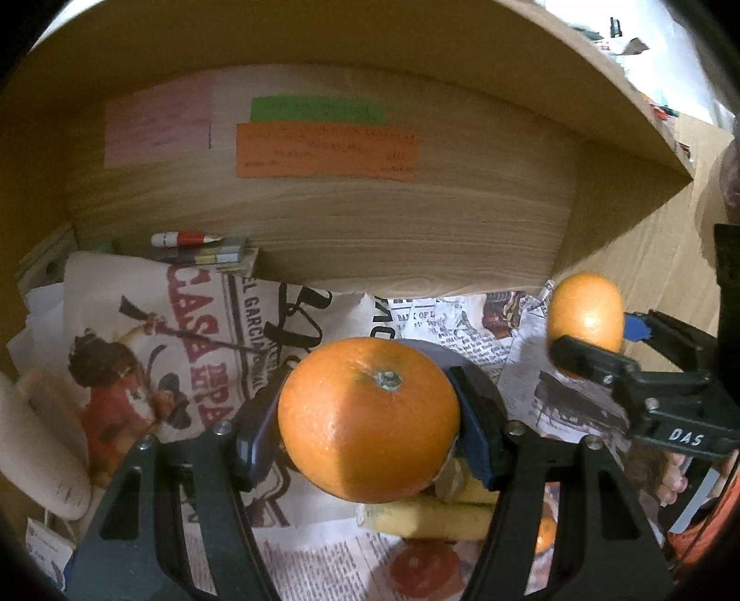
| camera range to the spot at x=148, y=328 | 191 mm |
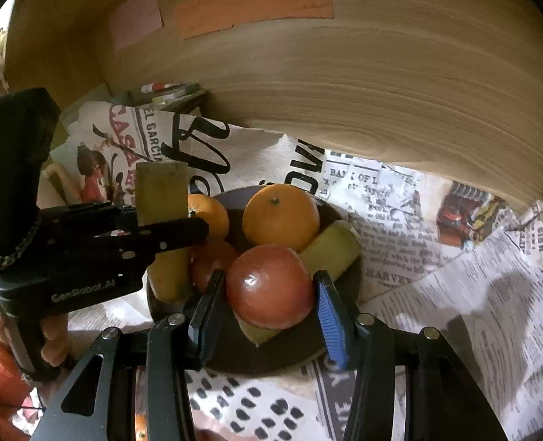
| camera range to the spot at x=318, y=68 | 206 mm |
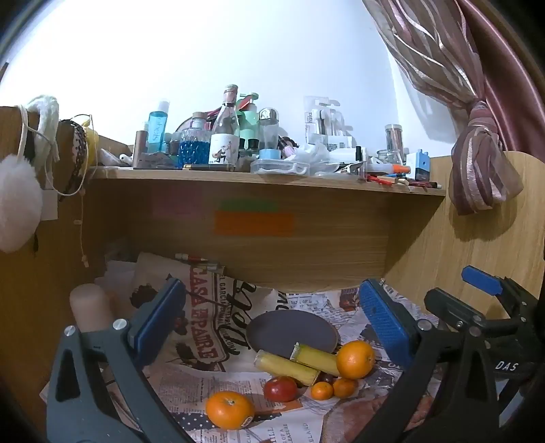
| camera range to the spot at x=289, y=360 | 287 mm |
